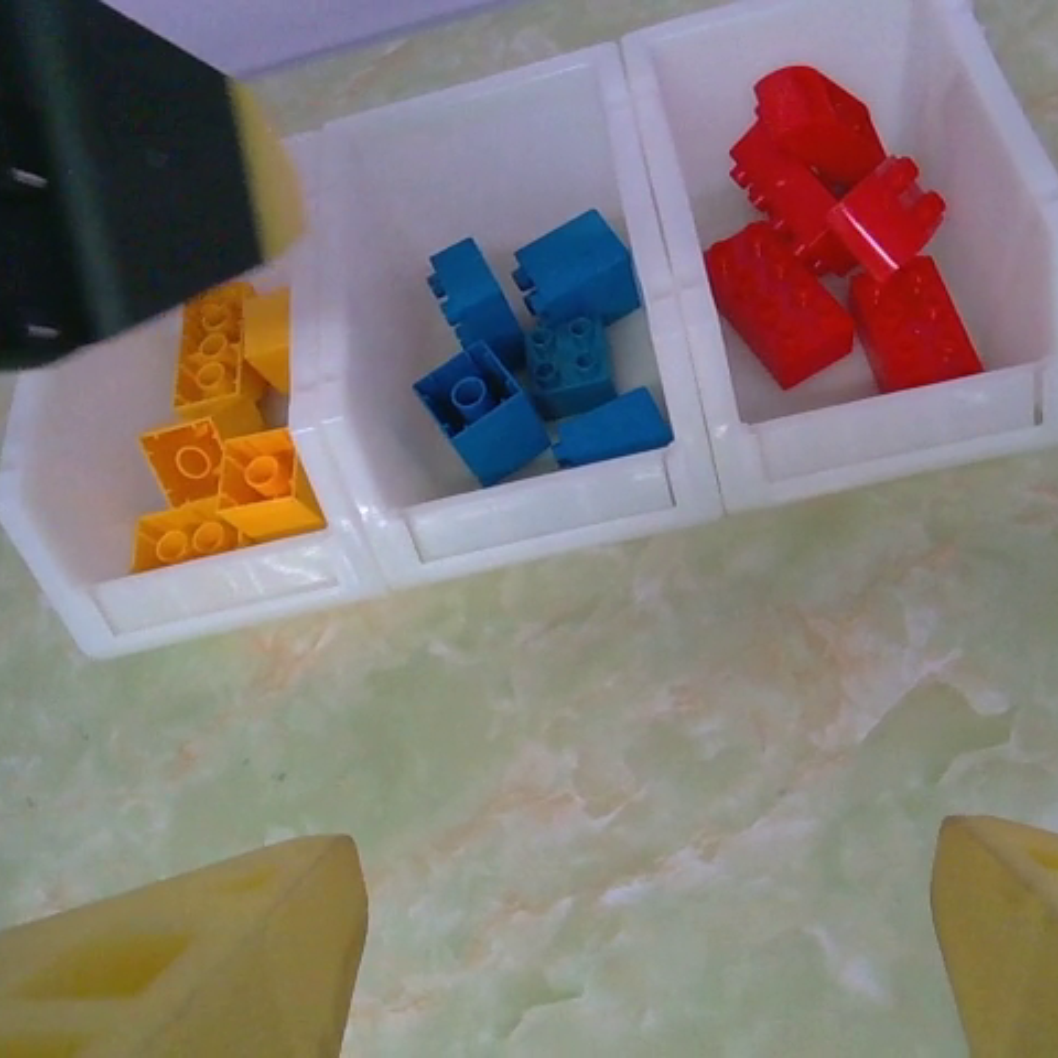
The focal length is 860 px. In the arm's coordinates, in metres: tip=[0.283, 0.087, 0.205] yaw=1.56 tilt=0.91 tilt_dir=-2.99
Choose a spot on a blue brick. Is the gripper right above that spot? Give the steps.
Blue brick: pixel (470, 296)
Where the gripper would land: (779, 918)
Gap right in the picture ≈ -0.089 m
Gap up in the picture ≈ 0.214 m
Picture right, in the arm's axes = (cos(yaw), sin(yaw)) = (cos(1.56), sin(1.56)) = (0.011, 1.000)
Picture up, in the arm's axes = (-sin(yaw), cos(yaw)) = (-1.000, 0.011)
Move = gap right · picture right + gap up · picture up = -0.089 · (0.011, 1.000) + 0.214 · (-1.000, 0.011) = (-0.215, -0.087) m
Target = tip + move = (0.283, 0.087) + (-0.215, -0.087) = (0.068, 0.000) m
Distance to move = √((-0.215)² + (-0.087)²) = 0.232 m
Lined up (within 0.02 m)? 0.232 ≥ 0.02, so no
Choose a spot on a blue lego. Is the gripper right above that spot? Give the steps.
Blue lego: pixel (483, 413)
Where the gripper would land: (779, 918)
Gap right in the picture ≈ -0.087 m
Gap up in the picture ≈ 0.170 m
Picture right, in the arm's axes = (cos(yaw), sin(yaw)) = (cos(1.56), sin(1.56)) = (0.011, 1.000)
Picture up, in the arm's axes = (-sin(yaw), cos(yaw)) = (-1.000, 0.011)
Move = gap right · picture right + gap up · picture up = -0.087 · (0.011, 1.000) + 0.170 · (-1.000, 0.011) = (-0.171, -0.085) m
Target = tip + move = (0.283, 0.087) + (-0.171, -0.085) = (0.112, 0.002) m
Distance to move = √((-0.171)² + (-0.085)²) = 0.191 m
Lined up (within 0.02 m)? 0.191 ≥ 0.02, so no
